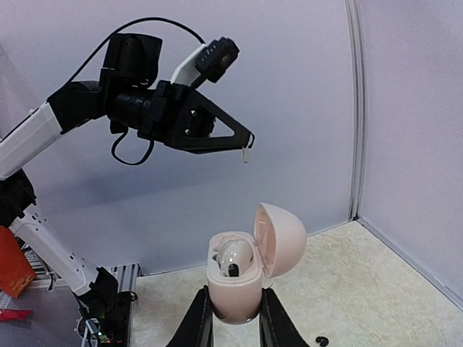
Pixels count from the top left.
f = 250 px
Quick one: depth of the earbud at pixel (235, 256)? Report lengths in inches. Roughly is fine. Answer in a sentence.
Its depth is about 3 inches.
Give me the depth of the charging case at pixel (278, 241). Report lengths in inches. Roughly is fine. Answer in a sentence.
I'd estimate 3 inches.
